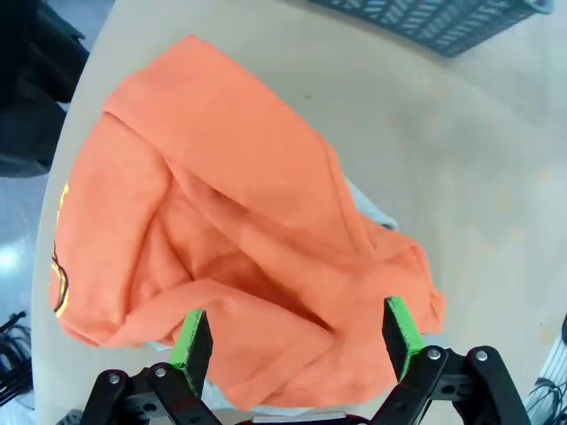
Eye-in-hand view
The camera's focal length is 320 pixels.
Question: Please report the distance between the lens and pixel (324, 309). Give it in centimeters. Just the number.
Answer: 19.3

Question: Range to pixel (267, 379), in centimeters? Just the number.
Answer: 20.2

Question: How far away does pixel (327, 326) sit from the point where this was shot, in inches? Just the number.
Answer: 7.9

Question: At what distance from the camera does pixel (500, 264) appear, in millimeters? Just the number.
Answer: 262

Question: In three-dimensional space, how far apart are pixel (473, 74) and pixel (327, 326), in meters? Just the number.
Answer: 0.264

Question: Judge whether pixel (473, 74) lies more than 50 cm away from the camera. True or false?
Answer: false

